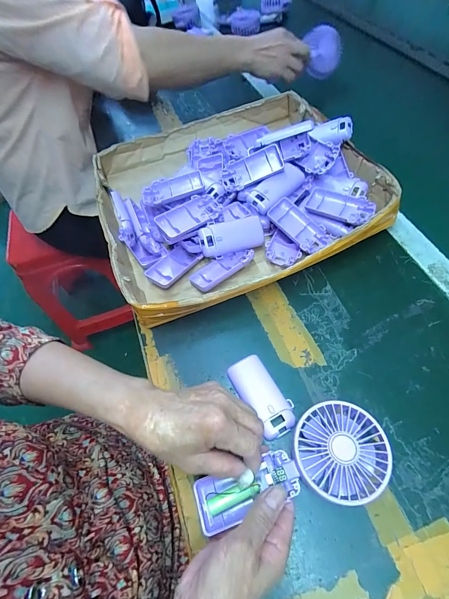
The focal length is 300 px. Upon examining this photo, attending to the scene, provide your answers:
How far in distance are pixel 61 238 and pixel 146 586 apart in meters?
0.80

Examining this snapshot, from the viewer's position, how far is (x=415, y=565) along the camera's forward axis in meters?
0.25

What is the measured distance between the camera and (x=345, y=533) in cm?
26.5

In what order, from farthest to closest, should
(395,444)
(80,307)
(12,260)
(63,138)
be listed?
(80,307)
(12,260)
(63,138)
(395,444)

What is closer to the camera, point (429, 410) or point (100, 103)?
point (429, 410)

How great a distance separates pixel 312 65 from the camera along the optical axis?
67.8 cm

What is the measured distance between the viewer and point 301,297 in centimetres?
40.8

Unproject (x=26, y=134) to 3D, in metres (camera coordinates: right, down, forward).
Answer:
(-0.411, -0.344, 0.661)

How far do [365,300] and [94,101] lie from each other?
0.76 m

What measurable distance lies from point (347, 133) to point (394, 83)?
1.543ft

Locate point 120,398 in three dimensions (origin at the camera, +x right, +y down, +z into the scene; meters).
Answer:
(-0.090, 0.088, 0.265)

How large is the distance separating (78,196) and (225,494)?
2.429 feet

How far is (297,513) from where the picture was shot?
0.28m

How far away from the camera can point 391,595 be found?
0.786ft

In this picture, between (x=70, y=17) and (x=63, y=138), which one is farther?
(x=63, y=138)

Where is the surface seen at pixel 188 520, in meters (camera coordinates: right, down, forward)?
(-0.033, 0.215, 0.285)

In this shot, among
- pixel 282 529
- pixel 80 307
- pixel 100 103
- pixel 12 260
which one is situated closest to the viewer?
pixel 282 529

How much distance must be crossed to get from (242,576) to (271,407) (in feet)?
0.47

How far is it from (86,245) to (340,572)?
34.24 inches

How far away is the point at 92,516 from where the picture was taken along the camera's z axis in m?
0.27

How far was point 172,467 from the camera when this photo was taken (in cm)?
31.0

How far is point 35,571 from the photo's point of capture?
198 mm

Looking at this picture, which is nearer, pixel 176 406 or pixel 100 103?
pixel 176 406
